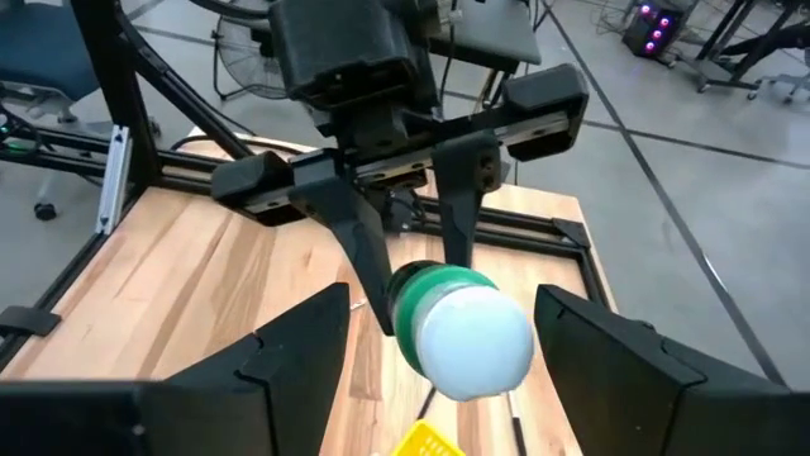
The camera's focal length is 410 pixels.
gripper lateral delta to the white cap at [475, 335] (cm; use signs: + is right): 0.6
